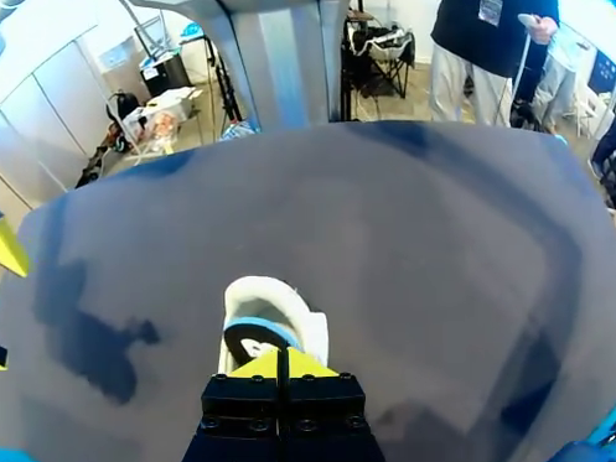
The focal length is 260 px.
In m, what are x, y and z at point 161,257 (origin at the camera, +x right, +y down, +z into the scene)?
(-0.207, 0.035, 0.330)

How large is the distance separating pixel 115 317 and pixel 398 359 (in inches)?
14.46

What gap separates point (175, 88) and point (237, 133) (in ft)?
5.18

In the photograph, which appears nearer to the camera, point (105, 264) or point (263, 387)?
point (263, 387)

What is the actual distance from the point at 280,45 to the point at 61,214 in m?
0.69

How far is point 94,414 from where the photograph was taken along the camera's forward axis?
0.20 metres

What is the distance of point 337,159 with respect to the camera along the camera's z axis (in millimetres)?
405

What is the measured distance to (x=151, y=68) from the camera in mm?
1732

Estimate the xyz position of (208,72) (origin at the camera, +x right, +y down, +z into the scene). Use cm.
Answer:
(-104.0, -178.1, 236.5)

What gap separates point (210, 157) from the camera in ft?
1.44

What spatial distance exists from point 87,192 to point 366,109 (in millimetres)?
1868

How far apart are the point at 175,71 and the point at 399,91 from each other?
2.03m

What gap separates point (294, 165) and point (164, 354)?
1.076ft

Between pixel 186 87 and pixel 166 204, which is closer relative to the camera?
pixel 166 204

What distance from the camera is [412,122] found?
457 mm

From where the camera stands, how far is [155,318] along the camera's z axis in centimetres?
27.9

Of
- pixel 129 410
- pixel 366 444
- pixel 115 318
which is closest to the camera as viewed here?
pixel 366 444

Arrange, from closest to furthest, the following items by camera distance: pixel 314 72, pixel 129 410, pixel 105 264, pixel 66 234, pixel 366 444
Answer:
pixel 366 444 < pixel 129 410 < pixel 105 264 < pixel 66 234 < pixel 314 72

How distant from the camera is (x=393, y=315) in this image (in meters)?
0.27

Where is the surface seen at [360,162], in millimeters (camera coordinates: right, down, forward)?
(82, -107, 397)

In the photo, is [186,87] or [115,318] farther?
[186,87]

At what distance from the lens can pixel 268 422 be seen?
62 millimetres

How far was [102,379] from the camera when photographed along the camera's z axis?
22.8 cm
